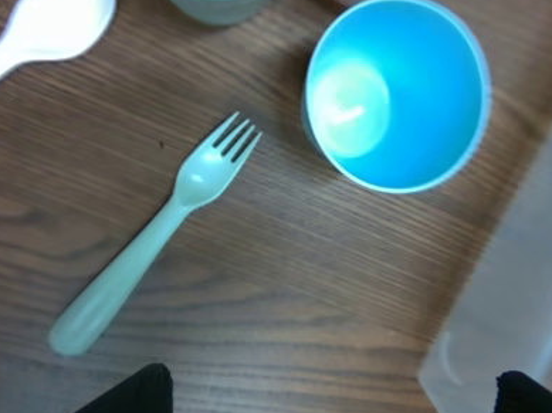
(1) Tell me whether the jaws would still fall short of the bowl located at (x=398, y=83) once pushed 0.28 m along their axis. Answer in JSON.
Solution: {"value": false}
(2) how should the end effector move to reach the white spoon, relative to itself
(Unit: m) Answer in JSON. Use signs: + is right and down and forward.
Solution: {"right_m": -0.133, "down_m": -0.064, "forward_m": 0.170}
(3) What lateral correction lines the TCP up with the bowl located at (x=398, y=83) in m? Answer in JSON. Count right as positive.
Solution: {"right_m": 0.033}
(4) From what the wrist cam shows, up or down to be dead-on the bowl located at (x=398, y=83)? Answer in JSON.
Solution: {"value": "up"}
